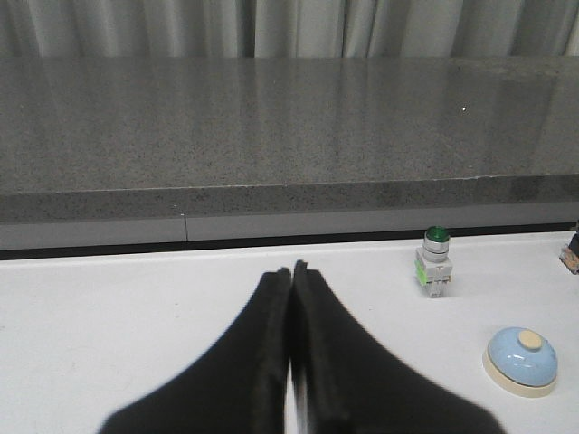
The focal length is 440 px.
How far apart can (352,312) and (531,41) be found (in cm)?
107.0

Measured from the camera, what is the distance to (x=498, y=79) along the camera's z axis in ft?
3.176

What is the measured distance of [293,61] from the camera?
3.553ft

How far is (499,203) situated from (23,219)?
1.984ft

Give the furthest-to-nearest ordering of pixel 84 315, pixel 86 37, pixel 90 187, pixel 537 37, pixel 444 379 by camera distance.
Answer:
1. pixel 537 37
2. pixel 86 37
3. pixel 90 187
4. pixel 84 315
5. pixel 444 379

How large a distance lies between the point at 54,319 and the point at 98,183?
15.9cm

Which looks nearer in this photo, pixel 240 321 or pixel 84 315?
pixel 240 321

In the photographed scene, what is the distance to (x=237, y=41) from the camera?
1.086 metres

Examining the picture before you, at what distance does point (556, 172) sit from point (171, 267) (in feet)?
1.660

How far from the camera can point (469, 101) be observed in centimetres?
83.2

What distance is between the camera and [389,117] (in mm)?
752

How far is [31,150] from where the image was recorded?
0.613 metres

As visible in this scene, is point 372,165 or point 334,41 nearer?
point 372,165

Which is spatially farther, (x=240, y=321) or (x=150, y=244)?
(x=150, y=244)

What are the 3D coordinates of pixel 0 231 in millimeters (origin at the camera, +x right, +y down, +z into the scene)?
(-351, 41, 542)

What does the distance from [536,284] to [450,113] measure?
0.343m

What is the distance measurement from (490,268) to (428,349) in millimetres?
170

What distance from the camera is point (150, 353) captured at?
0.440 metres

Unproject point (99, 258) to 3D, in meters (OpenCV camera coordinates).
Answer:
(-0.241, 0.078, 0.566)

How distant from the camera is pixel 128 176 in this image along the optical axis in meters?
0.552

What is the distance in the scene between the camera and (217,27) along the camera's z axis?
1.097m

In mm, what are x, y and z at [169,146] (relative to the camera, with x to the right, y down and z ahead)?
(-172, -73, 635)

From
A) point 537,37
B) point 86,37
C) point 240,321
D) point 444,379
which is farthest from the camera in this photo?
point 537,37
